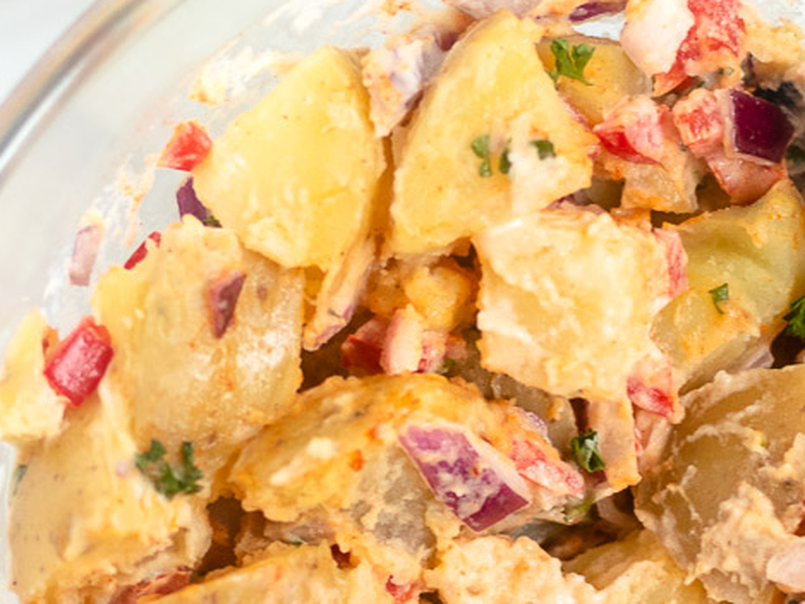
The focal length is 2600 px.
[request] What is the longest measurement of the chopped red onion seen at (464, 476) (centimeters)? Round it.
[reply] 2
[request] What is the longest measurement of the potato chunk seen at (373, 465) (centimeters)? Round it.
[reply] 5
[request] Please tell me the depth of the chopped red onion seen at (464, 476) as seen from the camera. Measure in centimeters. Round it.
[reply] 36
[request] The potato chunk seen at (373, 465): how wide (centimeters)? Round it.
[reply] 3
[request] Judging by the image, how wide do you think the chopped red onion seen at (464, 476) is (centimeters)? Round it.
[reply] 1
